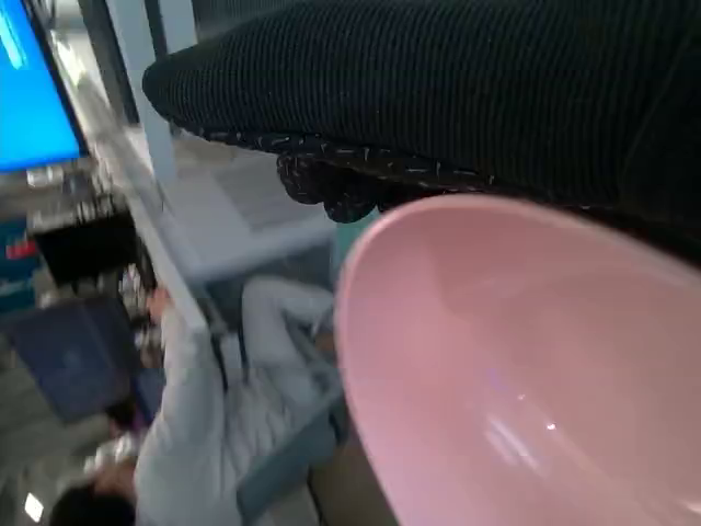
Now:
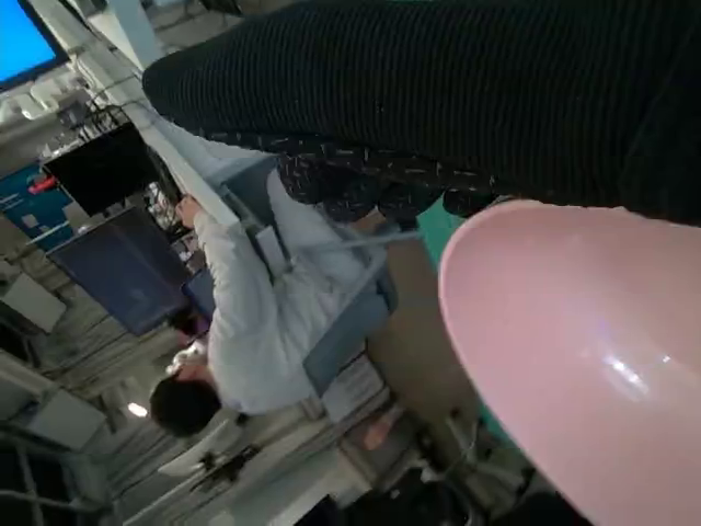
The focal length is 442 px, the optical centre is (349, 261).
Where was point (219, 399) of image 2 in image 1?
[135, 516]
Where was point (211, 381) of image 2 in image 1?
[132, 497]
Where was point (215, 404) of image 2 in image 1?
[129, 520]
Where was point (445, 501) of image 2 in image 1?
out of view
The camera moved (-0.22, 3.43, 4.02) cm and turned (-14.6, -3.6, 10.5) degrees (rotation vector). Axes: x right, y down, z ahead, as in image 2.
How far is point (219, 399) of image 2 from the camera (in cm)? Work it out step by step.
Match in image 1: (135, 516)
Lens distortion: small
Without the rotation = (135, 516) rotated by (14.6, 3.6, -10.5) degrees = (223, 406)
Parallax in y = 406 − 399 = 7 px, too small to triangulate
Depth ≈ 133.7 cm
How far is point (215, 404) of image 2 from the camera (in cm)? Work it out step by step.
Match in image 1: (129, 520)
Lens distortion: small
Without the rotation = (129, 520) rotated by (14.6, 3.6, -10.5) degrees = (219, 409)
Parallax in y = 409 − 404 = 5 px, too small to triangulate
Depth ≈ 133.2 cm
